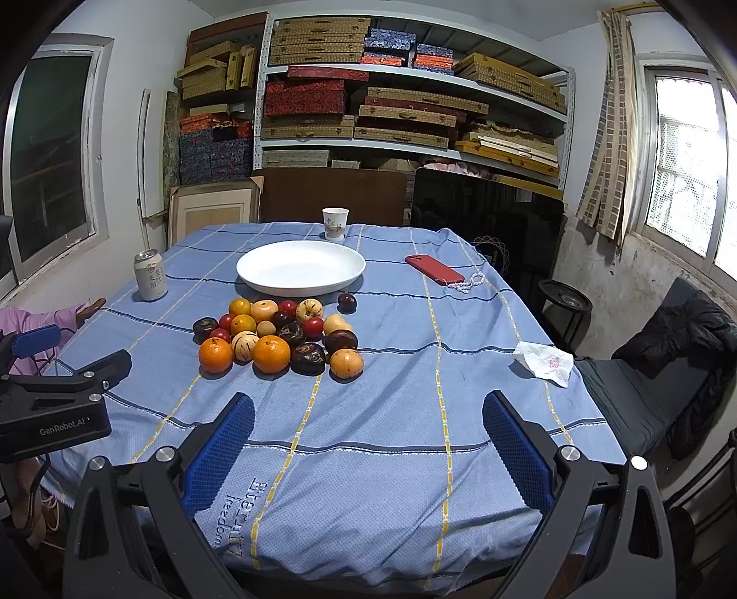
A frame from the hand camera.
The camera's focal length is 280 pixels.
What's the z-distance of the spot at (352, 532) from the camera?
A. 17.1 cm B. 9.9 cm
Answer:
A
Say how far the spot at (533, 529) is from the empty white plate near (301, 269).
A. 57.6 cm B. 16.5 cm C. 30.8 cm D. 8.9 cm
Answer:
A
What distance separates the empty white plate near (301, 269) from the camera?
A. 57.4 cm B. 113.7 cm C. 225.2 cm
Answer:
A
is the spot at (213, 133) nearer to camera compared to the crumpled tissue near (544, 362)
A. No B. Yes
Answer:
A
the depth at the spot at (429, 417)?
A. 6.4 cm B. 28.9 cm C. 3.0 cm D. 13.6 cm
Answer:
B
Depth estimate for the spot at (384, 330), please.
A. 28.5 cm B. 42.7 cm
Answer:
B
